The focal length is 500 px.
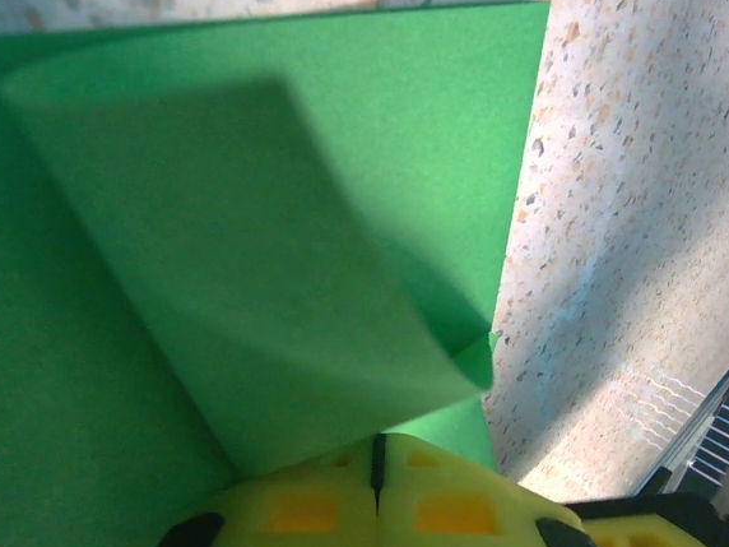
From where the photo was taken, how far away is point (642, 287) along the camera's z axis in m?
0.174

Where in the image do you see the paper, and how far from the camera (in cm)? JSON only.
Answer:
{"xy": [283, 228], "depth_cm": 6.3}

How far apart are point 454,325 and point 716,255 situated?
208 mm

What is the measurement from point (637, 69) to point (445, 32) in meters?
0.064

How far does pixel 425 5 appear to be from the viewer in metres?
0.061

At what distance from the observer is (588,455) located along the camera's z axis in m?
0.226

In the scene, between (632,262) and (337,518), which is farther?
(632,262)

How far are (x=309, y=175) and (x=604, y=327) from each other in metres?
0.136

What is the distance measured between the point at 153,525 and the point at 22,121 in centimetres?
5.5

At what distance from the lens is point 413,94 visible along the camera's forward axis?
6.5 centimetres

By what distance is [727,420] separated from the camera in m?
0.612

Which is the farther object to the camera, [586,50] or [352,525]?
[586,50]

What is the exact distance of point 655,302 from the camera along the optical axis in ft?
0.638

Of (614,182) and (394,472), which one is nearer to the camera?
(394,472)

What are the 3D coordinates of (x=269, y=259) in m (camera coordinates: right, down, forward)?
(-0.012, -0.002, 0.063)

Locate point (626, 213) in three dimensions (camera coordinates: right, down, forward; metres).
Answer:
(0.071, -0.016, 0.133)

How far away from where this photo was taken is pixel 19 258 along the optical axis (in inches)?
1.72

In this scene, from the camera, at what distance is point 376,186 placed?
0.067 m
